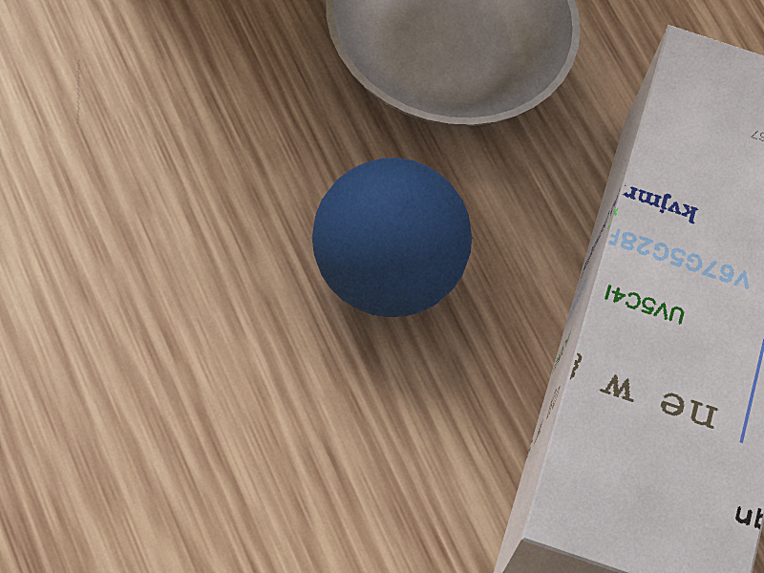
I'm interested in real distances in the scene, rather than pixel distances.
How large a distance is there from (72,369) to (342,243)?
10.6cm

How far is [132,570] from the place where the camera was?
63.0cm

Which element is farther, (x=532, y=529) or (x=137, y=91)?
(x=137, y=91)

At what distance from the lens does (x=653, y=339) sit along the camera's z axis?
0.618 metres

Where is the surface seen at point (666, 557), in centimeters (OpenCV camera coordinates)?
(8.8, 8.4, 58.3)

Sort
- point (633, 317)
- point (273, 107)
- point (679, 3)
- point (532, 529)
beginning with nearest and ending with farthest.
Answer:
point (532, 529), point (633, 317), point (273, 107), point (679, 3)

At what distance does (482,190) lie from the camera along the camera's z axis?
2.350ft

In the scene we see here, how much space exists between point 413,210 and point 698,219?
9.7 centimetres

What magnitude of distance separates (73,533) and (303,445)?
8.5 centimetres

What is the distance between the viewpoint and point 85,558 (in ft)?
2.066

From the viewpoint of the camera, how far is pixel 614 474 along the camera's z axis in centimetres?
59.3

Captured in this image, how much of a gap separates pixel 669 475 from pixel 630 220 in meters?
0.093

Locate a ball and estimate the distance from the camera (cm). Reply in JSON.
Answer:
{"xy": [392, 237], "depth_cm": 64.0}

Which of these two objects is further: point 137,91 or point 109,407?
point 137,91

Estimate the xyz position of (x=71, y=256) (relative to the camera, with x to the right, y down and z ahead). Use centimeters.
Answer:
(-11.3, -1.1, 68.1)

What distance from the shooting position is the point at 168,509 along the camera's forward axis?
0.641 metres

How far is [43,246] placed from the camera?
0.681m

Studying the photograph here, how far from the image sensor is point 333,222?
65.0cm
